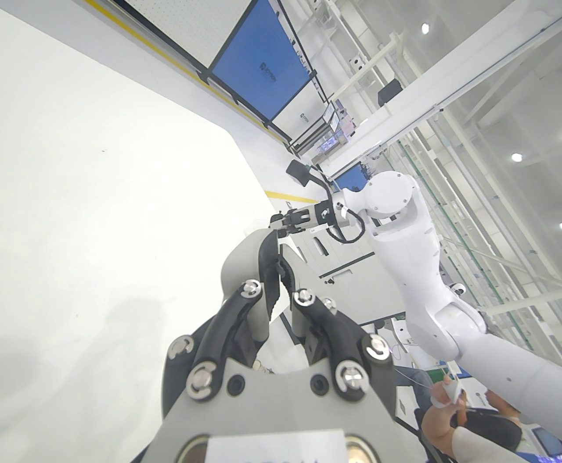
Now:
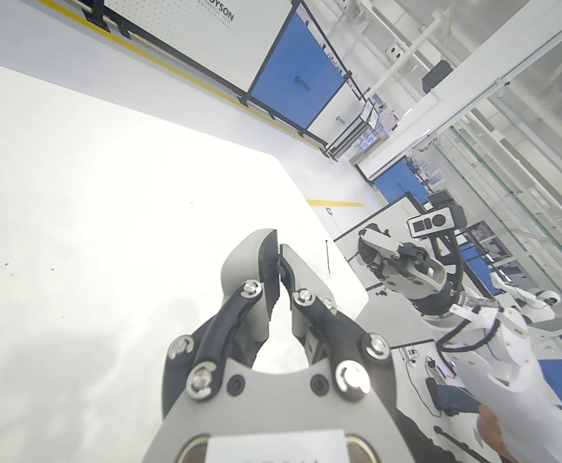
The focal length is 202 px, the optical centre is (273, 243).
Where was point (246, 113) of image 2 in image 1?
[206, 91]
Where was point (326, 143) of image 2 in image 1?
[290, 138]
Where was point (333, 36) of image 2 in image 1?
[303, 34]
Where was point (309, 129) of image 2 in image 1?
[274, 121]
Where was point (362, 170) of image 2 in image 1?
[322, 170]
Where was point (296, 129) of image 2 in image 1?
[260, 119]
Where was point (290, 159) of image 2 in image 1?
[251, 148]
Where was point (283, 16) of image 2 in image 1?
out of view
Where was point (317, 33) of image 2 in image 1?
[287, 27]
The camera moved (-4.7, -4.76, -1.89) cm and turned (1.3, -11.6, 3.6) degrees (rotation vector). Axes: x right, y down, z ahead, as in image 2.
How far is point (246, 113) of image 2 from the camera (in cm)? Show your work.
Same point in image 1: (206, 91)
Lens distortion: small
Corrected for the turn = (206, 91) rotated by (-1.3, 11.6, -3.6) degrees = (241, 108)
Parallax in x = 241 − 246 = -5 px, too small to triangulate
Depth by eye ≈ 219.4 cm
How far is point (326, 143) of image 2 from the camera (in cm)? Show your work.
Same point in image 1: (290, 138)
Lens distortion: small
Corrected for the turn = (290, 138) rotated by (-1.3, 11.6, -3.6) degrees = (325, 138)
Parallax in y = 138 − 143 = -5 px, too small to triangulate
Depth by eye ≈ 363.7 cm
